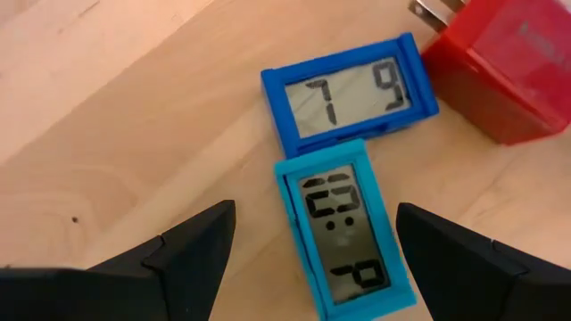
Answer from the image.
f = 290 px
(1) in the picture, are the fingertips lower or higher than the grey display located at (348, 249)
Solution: The fingertips are higher in the picture.
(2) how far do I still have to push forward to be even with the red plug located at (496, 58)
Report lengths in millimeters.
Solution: Projected onto the approach axis, the distance from the fingertips to the red plug located at (496, 58) comes to 12mm.
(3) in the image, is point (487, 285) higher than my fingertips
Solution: No.
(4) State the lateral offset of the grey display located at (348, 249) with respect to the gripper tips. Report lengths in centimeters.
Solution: To line the gripper up with the grey display located at (348, 249), it needs to move 1.1cm to the right.
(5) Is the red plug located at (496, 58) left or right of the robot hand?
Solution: The side of the gripper that the red plug located at (496, 58) is on is the right.
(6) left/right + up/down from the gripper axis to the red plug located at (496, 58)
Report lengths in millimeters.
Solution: To center the red plug located at (496, 58) on the tool axis, the gripper moves 64mm to the right and 56mm up.
